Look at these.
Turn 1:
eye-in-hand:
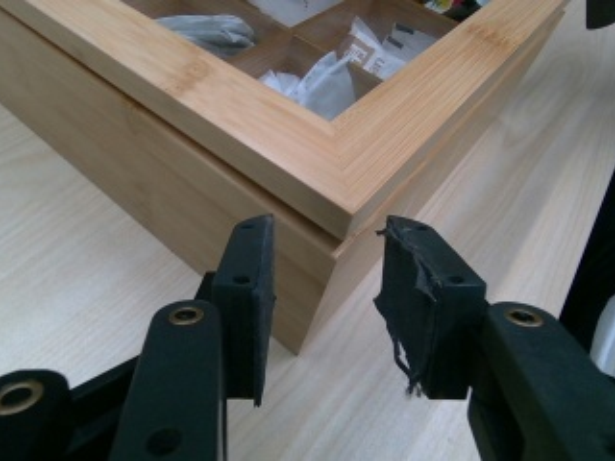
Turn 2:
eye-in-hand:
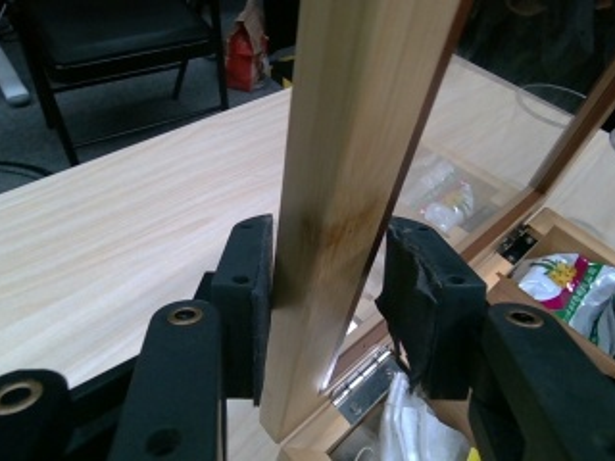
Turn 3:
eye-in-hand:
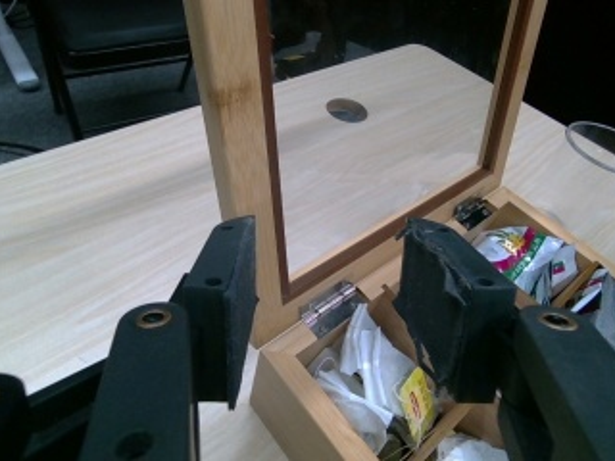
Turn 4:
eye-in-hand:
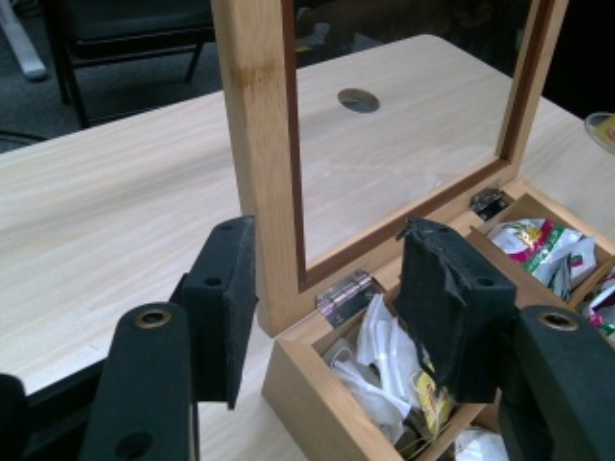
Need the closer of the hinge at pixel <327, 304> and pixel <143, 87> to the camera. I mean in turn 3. hinge at pixel <327, 304>
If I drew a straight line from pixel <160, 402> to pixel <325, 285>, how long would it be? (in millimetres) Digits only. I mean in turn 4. 159
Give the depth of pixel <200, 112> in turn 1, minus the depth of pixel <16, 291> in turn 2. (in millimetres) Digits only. -150
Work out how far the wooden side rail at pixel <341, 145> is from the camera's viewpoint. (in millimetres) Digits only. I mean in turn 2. 69
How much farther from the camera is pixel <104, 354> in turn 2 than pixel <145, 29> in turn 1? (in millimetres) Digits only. 110
